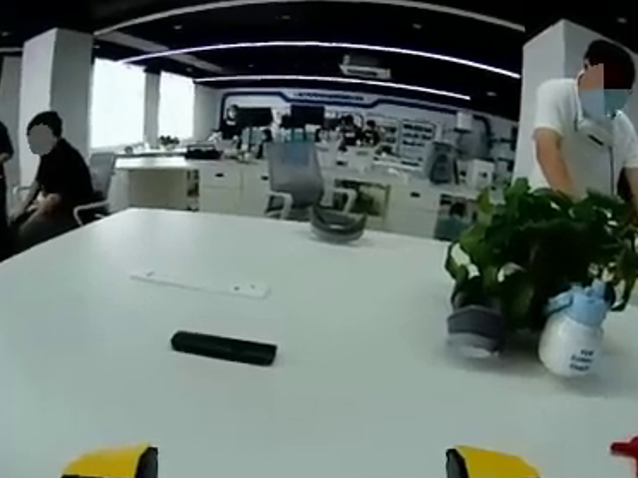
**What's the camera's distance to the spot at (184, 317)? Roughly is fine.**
Its depth is about 0.55 metres.

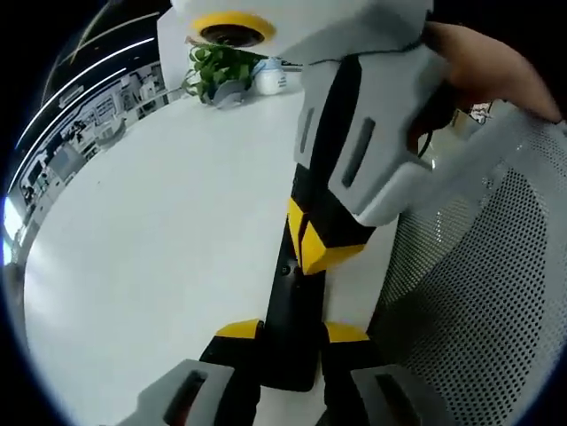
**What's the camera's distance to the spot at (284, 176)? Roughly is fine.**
Its depth is about 0.22 metres.

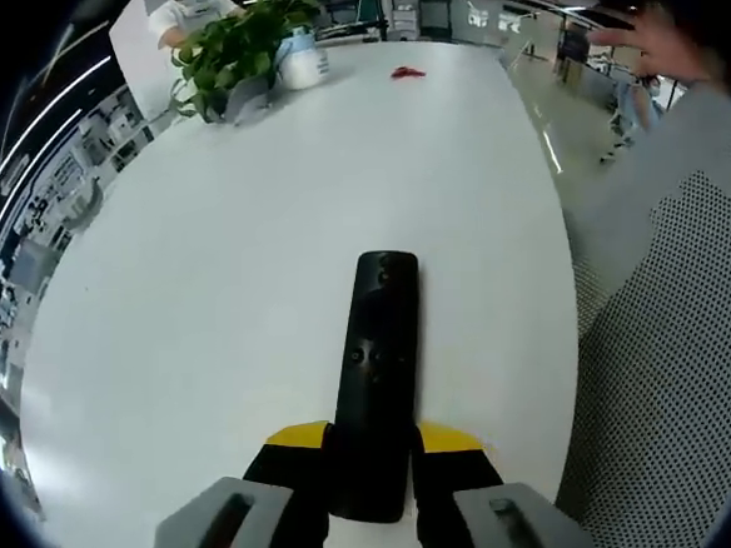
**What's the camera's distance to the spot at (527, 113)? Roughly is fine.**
Its depth is about 0.31 metres.

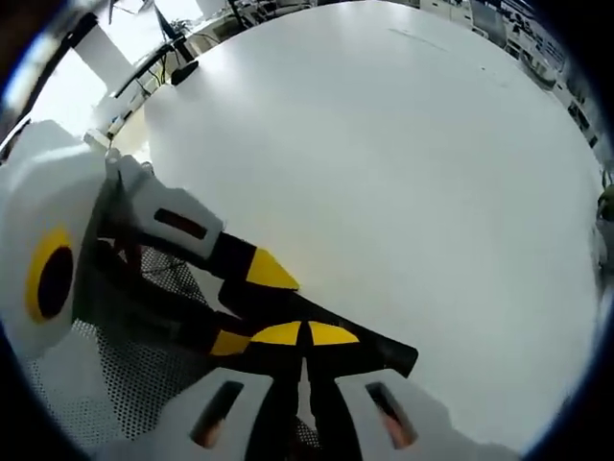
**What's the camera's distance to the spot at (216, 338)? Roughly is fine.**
Its depth is about 0.10 metres.

